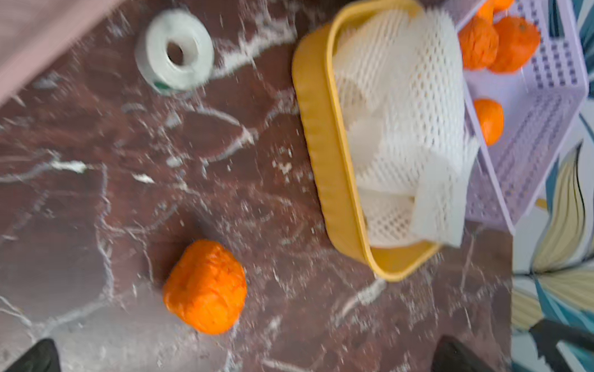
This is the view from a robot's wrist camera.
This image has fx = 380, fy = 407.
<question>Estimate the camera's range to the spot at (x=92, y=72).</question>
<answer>9.8 in</answer>
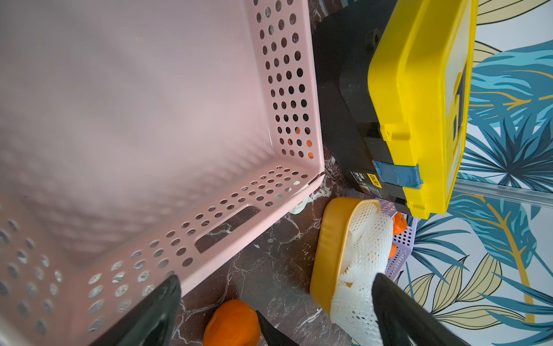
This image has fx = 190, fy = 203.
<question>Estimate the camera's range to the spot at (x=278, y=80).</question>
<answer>9.1 in</answer>
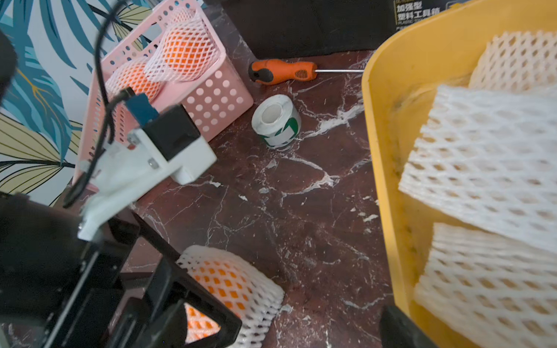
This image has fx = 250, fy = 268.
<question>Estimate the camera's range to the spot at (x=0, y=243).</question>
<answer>4.5 in</answer>
